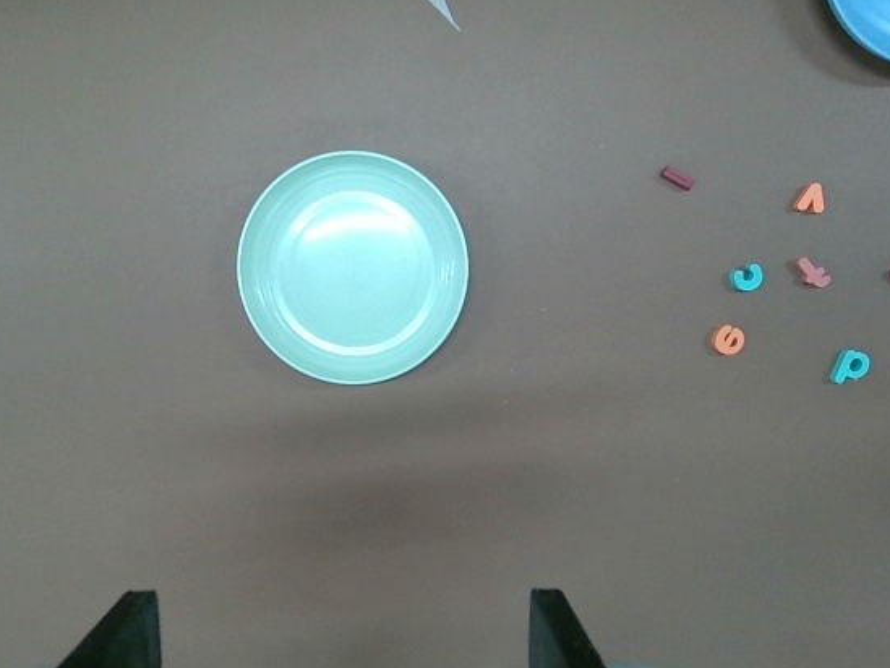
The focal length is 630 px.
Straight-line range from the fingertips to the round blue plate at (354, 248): forty-two centimetres.
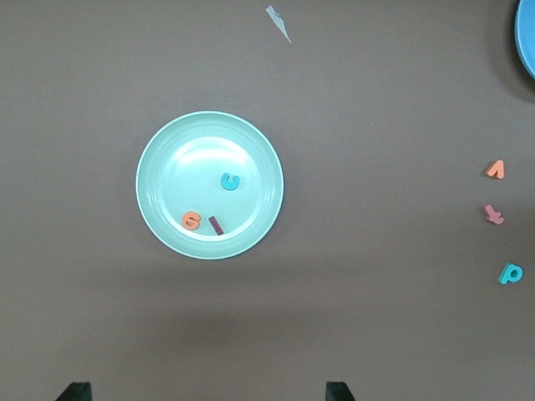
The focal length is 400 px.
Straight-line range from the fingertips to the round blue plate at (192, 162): forty-two centimetres.
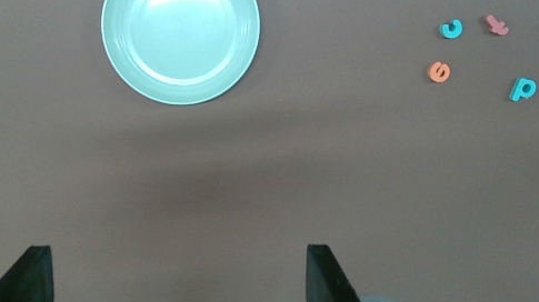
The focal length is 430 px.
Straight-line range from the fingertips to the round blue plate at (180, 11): forty-two centimetres.
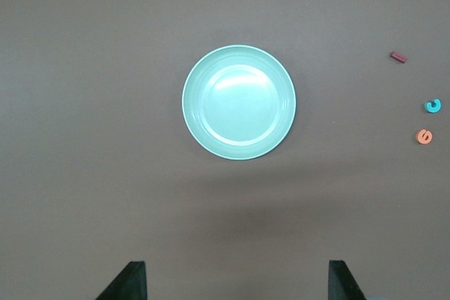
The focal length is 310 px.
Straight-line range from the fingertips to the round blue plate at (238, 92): forty-two centimetres.
